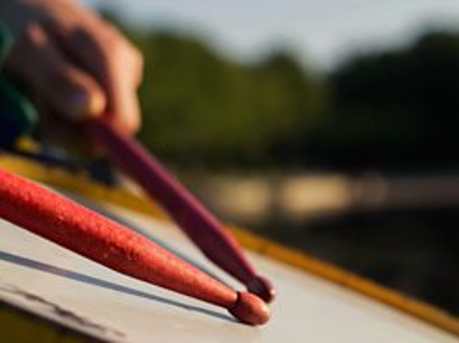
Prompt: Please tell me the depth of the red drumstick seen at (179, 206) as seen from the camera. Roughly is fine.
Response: It's 1.1 m away.

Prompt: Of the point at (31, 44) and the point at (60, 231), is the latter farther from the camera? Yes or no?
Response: no

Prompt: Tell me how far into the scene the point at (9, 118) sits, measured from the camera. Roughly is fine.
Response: Close to 1.3 m.

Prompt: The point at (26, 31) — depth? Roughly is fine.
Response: I'd say 1.2 m.

